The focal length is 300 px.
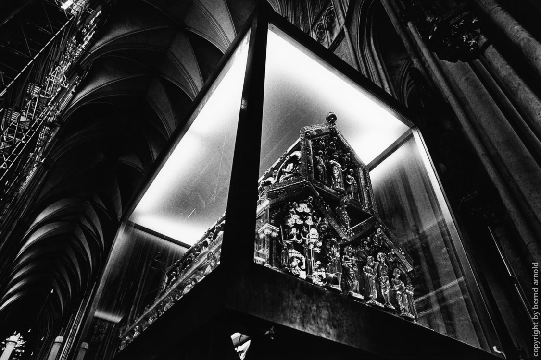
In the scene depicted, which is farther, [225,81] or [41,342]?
[41,342]

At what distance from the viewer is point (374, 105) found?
2561 millimetres

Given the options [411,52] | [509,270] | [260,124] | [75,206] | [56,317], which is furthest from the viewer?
[56,317]

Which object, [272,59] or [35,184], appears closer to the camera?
[272,59]

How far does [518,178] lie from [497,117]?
691mm

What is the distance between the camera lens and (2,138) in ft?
21.6

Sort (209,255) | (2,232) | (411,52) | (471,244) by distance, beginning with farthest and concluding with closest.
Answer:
(2,232)
(411,52)
(471,244)
(209,255)

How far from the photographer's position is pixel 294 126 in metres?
2.51

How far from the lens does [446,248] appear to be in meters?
2.12

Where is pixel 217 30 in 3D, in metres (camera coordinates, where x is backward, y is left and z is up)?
(-10.40, 1.84, 5.16)

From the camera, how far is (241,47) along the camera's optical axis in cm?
209

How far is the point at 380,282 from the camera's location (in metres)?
1.70

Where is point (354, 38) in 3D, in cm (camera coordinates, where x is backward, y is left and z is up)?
(-585, -163, 274)

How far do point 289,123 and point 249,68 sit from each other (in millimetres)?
826

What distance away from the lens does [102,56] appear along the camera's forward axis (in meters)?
11.2

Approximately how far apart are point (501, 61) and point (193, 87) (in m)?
10.4

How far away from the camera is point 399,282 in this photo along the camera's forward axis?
1.79m

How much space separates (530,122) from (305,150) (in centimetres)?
181

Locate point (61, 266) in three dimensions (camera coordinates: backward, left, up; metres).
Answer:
(-24.33, 16.85, -6.95)

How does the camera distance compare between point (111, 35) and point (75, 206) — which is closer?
point (111, 35)

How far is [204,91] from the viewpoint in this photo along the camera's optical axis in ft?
8.44

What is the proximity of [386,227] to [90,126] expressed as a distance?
14923 mm

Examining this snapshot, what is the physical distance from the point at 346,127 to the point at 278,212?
152 cm
